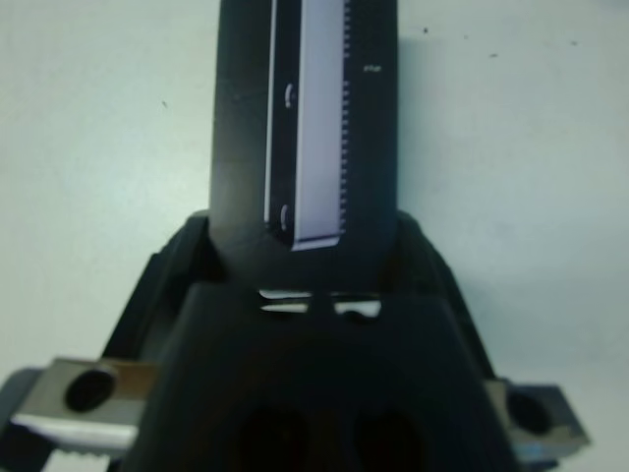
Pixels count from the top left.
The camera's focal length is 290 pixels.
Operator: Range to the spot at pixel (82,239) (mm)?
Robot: The spot at pixel (82,239) lies at roughly 152 mm from the camera.
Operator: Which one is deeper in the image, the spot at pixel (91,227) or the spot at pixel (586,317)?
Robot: From the camera's viewpoint, the farther of the spot at pixel (586,317) and the spot at pixel (91,227) is the spot at pixel (91,227).
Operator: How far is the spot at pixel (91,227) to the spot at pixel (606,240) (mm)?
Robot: Measured in 3D, the distance from the spot at pixel (91,227) to the spot at pixel (606,240) is 244 mm.
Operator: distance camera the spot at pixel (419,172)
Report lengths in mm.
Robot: From the viewpoint of this photo, the spot at pixel (419,172) is 132 mm away.
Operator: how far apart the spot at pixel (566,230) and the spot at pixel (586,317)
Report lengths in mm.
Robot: Measured in 3D, the distance from the spot at pixel (566,230) to the spot at pixel (586,317) is 38 mm.
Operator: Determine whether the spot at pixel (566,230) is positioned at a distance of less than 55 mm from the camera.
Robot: No.
